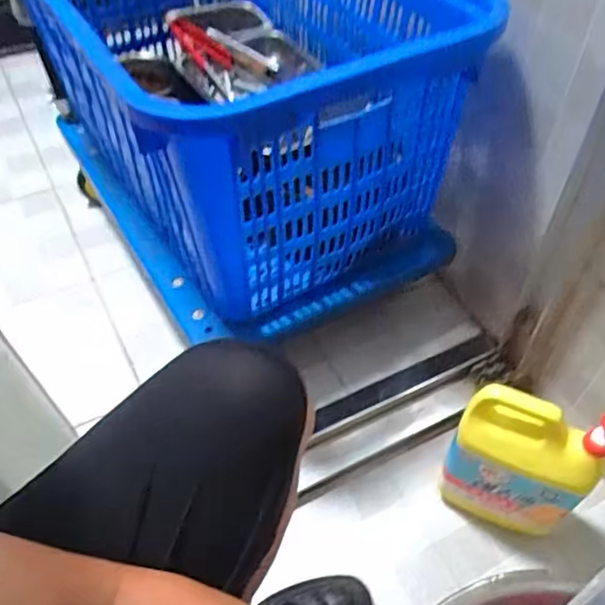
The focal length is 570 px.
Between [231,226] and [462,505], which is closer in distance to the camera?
[231,226]

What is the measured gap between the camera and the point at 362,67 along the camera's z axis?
2.008ft

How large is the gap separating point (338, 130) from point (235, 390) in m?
0.343

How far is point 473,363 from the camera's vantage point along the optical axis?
2.994ft

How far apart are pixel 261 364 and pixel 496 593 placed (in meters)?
0.429

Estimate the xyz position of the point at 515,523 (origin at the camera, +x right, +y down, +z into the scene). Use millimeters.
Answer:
(308, 320, 760)

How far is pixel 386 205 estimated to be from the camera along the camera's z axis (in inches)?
31.34

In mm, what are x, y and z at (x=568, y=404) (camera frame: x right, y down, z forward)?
(410, 160, 830)

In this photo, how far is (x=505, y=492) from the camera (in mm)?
710

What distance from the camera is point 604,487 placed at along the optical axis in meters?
0.807

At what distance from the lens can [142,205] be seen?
0.937 m

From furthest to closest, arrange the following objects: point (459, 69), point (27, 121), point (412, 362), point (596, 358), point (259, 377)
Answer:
1. point (27, 121)
2. point (412, 362)
3. point (596, 358)
4. point (459, 69)
5. point (259, 377)

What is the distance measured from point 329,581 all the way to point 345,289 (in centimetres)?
41.2

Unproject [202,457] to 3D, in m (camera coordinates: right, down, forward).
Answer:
(-0.076, 0.124, 0.437)

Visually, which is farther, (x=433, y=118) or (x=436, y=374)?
(x=436, y=374)

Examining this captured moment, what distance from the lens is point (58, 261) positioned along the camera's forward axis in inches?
44.30

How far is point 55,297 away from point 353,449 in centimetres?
63.2

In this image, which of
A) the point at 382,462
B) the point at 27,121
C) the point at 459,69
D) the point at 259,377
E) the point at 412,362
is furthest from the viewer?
the point at 27,121

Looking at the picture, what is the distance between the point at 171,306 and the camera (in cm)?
93.0

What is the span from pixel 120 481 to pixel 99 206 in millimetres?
866

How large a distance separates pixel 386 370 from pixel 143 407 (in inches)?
22.79

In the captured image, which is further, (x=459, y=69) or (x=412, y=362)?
(x=412, y=362)

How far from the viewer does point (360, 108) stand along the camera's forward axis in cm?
64.5
